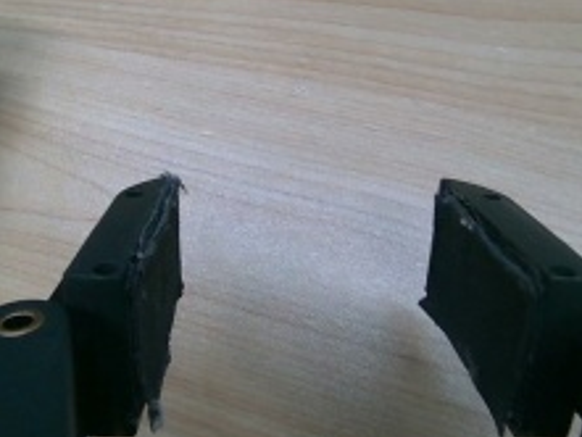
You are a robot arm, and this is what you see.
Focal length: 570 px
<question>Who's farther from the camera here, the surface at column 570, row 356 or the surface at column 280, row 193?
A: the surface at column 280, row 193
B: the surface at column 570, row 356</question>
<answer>A</answer>
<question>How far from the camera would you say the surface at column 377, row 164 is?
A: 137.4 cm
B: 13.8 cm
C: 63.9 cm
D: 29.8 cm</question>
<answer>B</answer>
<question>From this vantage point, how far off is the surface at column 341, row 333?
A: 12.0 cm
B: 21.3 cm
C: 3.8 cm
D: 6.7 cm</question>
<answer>A</answer>
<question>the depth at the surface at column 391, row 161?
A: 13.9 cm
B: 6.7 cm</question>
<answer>A</answer>
